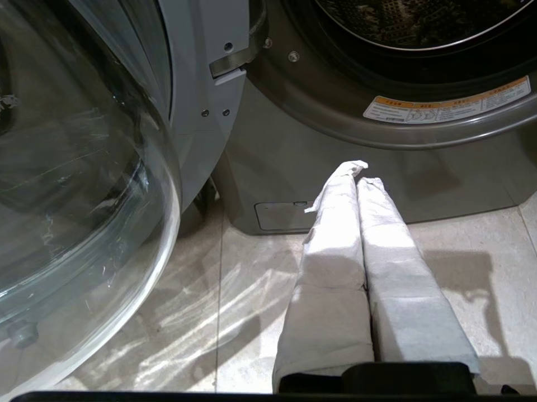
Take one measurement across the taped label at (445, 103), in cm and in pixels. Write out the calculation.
Real size ≈ 24.5 cm
Edge pixels: (363, 115), (530, 92)
Size in pixels = √((530 − 363)² + (115 − 92)²) = 169 px
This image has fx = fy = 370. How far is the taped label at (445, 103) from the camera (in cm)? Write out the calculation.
Depth = focal length × real size ÷ size in pixels = 370 × 24.5 ÷ 169 = 53.6 cm
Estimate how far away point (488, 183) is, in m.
0.68
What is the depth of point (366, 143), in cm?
51.6
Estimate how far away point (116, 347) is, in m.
0.65
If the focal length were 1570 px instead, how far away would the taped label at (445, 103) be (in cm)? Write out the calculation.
Depth = focal length × real size ÷ size in pixels = 1570 × 24.5 ÷ 169 = 227.6 cm
